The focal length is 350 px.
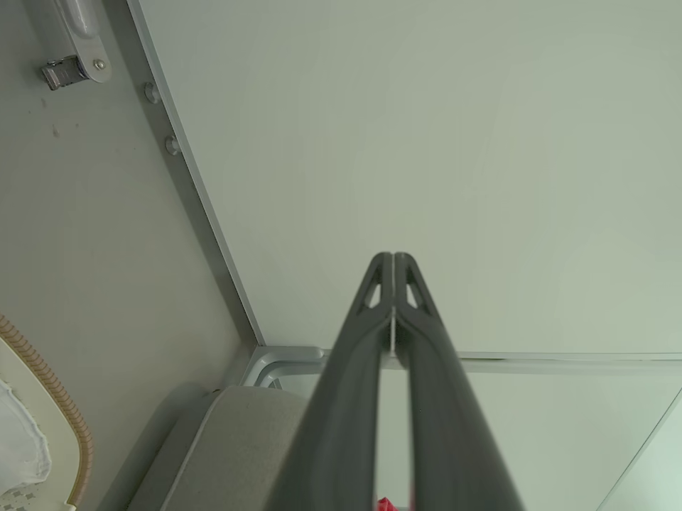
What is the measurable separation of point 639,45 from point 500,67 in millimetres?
195

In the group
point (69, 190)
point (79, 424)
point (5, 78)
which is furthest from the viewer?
point (69, 190)

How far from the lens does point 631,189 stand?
532 millimetres

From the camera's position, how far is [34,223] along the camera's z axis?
49.4 centimetres

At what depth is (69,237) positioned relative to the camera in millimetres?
543

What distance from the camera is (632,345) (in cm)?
73.1

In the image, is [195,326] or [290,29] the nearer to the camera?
[290,29]

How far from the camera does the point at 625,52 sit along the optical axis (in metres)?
0.43

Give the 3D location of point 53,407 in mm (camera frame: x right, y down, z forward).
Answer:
(-290, 154, 376)

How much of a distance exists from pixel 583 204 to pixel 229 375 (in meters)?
0.91

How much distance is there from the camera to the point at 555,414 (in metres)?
0.89

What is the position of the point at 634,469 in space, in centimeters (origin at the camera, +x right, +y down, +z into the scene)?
(91.0, 67.3, 96.1)

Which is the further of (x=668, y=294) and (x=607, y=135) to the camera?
(x=668, y=294)

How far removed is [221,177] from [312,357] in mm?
528

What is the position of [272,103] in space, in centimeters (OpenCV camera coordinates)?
(-11.5, -26.0, 59.8)

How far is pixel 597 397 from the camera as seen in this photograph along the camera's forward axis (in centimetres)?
82.2

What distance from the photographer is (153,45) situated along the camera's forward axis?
582 millimetres

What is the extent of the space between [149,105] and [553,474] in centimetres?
151.0

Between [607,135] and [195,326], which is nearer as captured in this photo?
[607,135]

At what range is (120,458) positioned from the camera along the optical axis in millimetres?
620

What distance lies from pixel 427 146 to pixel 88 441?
0.60 meters

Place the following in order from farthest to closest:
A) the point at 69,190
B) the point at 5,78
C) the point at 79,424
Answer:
1. the point at 69,190
2. the point at 5,78
3. the point at 79,424

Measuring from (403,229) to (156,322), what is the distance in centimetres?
51.2
